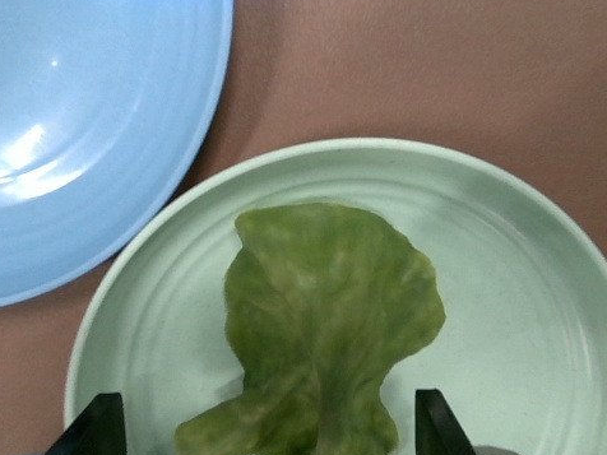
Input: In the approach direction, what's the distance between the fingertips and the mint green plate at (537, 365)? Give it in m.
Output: around 0.02 m
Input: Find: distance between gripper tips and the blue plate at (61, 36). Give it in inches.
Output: around 5 in
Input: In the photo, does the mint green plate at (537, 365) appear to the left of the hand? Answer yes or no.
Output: no
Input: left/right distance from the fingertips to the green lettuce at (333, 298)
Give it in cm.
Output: right by 2 cm
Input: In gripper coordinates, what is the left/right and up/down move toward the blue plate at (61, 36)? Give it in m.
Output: left by 0.07 m, then up by 0.12 m
